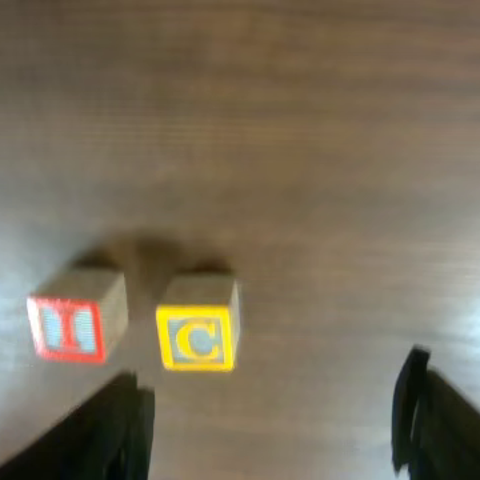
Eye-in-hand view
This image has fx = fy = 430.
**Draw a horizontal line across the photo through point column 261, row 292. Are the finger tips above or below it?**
In the photo, the finger tips are below point column 261, row 292.

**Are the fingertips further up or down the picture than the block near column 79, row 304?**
The fingertips are further down in the picture.

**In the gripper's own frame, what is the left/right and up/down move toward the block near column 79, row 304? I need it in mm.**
Shift 66 millimetres to the left and 22 millimetres down.

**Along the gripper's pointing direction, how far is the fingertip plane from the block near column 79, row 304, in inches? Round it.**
3 inches.

